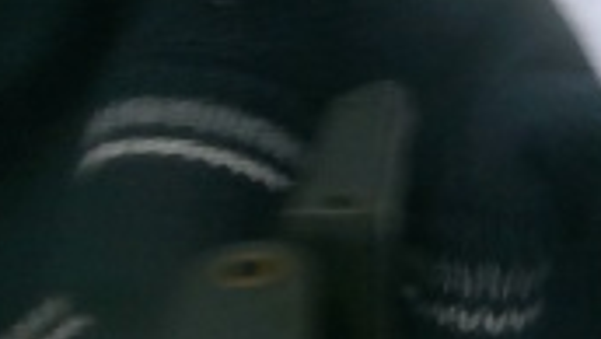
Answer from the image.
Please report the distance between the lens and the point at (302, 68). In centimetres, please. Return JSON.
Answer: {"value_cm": 10.4}
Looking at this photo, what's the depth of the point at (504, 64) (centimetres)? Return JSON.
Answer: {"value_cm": 10.4}
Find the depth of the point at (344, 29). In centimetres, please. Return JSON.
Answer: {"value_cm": 10.7}
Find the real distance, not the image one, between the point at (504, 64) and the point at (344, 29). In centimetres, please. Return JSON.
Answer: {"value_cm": 2.3}
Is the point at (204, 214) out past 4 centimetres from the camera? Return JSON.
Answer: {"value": true}
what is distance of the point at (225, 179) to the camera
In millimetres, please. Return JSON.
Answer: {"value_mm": 99}
